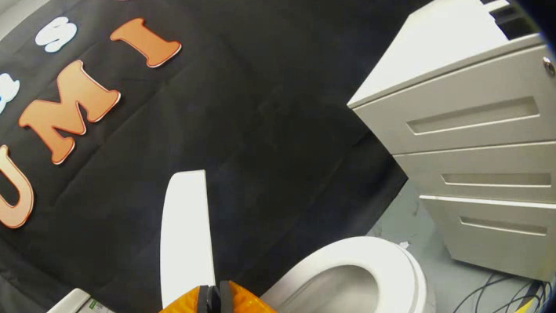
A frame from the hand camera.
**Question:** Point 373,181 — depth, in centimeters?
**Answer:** 115.8

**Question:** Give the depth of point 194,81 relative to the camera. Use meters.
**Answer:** 0.950

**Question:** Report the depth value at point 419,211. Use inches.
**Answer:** 33.7

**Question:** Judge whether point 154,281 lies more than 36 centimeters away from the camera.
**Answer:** Yes

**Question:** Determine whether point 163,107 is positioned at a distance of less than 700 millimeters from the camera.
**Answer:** No

